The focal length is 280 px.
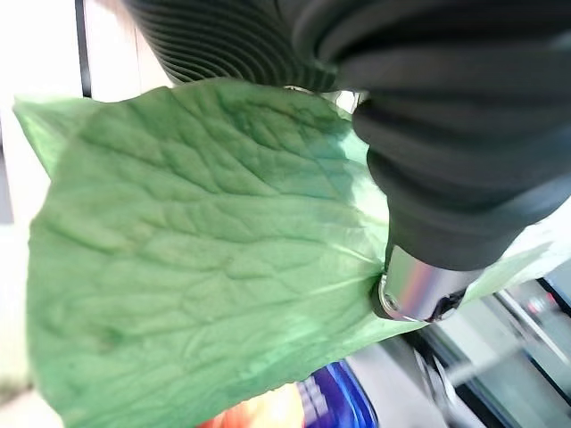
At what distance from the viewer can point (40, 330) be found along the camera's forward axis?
0.076 metres

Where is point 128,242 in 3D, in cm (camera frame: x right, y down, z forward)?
(-4.8, 0.3, 8.3)

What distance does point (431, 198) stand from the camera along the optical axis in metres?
0.064

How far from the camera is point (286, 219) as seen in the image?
10.0 centimetres

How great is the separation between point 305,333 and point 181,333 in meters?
0.046

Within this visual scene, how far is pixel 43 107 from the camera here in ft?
0.283

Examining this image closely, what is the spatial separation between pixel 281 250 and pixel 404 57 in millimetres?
67

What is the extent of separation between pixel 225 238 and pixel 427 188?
62mm

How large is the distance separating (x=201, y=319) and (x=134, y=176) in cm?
5.0

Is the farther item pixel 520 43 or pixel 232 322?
pixel 232 322

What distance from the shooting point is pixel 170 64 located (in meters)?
0.083

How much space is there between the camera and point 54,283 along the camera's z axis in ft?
0.254

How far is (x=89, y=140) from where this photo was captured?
0.260 feet

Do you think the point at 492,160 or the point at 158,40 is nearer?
the point at 492,160

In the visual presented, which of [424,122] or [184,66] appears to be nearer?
[424,122]

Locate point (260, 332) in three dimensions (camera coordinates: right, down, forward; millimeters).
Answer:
(-11, 37, 102)

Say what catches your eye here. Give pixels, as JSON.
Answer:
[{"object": "green cabbage leaf", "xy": [206, 251]}]

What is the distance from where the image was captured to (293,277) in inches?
3.95
